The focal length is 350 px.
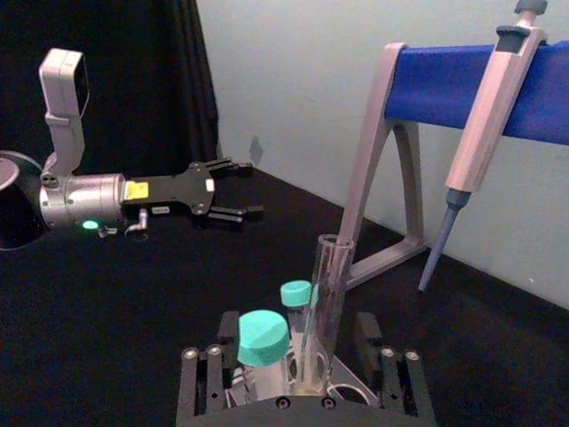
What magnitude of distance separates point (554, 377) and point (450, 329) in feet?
0.287

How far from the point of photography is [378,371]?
5.23 inches

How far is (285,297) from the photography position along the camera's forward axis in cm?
23.1

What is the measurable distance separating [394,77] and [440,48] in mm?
49

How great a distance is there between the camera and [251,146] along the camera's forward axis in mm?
869

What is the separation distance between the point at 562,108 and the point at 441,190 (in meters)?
0.234

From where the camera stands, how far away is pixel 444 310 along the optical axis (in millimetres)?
383

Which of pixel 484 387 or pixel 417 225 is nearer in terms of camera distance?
pixel 484 387

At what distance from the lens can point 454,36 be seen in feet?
1.294

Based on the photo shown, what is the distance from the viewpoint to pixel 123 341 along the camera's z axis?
361 millimetres

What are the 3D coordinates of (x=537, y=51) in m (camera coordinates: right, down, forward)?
(0.181, -0.116, 0.247)

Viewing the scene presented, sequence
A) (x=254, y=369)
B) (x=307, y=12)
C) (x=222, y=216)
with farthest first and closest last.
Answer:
(x=307, y=12)
(x=222, y=216)
(x=254, y=369)

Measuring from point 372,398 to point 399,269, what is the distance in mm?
261

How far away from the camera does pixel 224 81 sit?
2.891 feet

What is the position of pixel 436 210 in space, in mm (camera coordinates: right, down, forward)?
(211, -5, 478)

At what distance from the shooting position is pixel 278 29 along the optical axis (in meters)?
0.647

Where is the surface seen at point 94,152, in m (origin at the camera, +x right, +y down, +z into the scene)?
(-0.471, -0.154, 0.872)

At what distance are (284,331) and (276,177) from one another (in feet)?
2.040

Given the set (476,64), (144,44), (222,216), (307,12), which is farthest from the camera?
(144,44)

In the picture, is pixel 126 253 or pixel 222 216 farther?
pixel 126 253

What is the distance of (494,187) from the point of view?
407mm

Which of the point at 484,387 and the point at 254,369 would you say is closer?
the point at 254,369

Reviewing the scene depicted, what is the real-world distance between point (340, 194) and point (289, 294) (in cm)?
43.4
